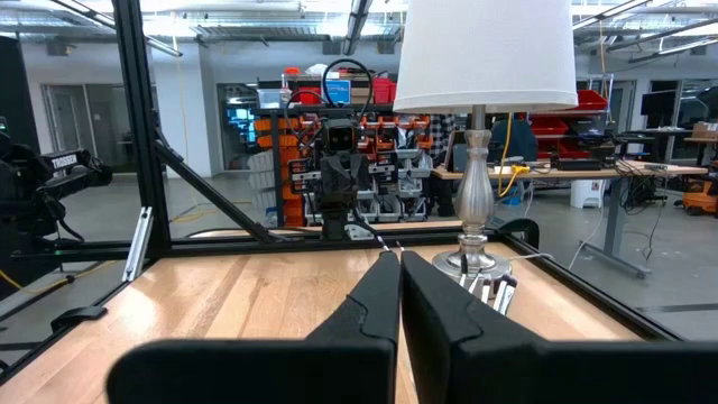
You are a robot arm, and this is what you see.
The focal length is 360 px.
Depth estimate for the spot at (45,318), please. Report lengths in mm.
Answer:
I'd say 2100 mm.
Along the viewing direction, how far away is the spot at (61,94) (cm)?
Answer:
Its depth is about 478.2 cm.
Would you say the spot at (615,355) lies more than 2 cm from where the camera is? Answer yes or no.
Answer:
Yes.
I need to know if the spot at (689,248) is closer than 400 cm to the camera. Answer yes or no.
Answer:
Yes.
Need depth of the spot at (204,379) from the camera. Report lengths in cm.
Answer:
About 3.5 cm from the camera.
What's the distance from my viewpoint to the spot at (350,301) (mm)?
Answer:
The spot at (350,301) sits about 72 mm away.
